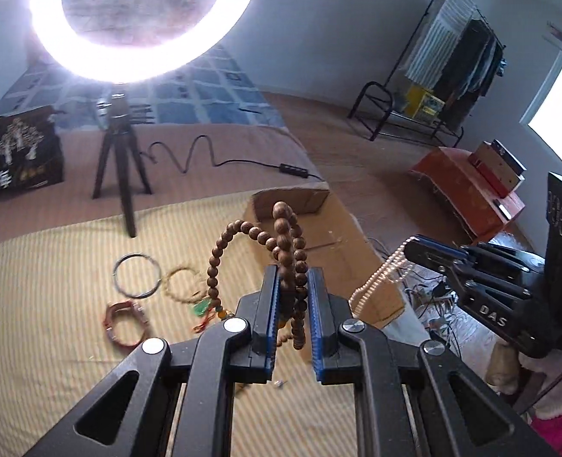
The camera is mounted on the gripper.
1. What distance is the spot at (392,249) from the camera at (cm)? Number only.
105
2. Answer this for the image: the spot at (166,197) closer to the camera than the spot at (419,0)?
yep
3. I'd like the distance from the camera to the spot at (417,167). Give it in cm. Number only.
154
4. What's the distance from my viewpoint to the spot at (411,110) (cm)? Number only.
182
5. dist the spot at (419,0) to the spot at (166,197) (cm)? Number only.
239
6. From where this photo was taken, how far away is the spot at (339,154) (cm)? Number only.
144
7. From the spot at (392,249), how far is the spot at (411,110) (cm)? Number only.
142
